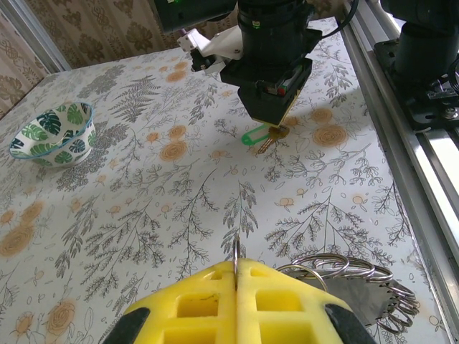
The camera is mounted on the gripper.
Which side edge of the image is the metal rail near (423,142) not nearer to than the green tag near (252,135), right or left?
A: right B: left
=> B
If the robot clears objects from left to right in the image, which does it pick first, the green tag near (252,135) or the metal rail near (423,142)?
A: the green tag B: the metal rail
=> A
